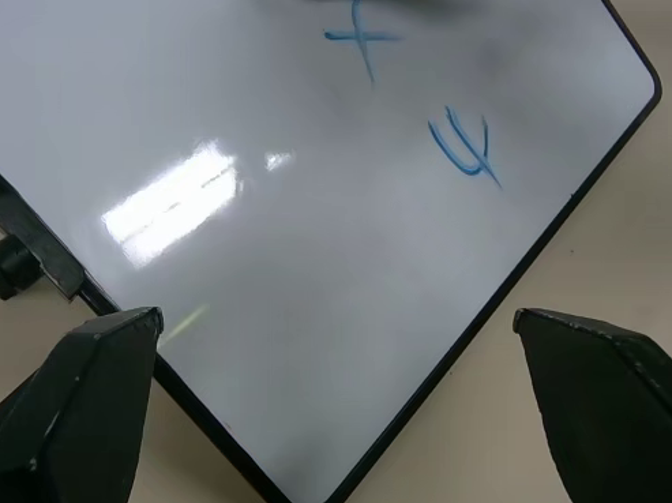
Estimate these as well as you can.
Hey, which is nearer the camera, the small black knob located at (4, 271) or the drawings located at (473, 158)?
The small black knob.
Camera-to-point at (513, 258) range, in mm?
About 210 mm.
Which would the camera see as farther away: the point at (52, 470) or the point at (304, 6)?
The point at (304, 6).
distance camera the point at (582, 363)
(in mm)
About 85 mm.
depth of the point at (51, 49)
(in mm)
About 147 mm.
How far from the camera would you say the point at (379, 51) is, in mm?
About 203 mm.
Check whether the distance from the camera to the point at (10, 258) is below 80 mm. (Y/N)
N.
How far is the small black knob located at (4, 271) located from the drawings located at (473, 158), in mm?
About 164 mm.
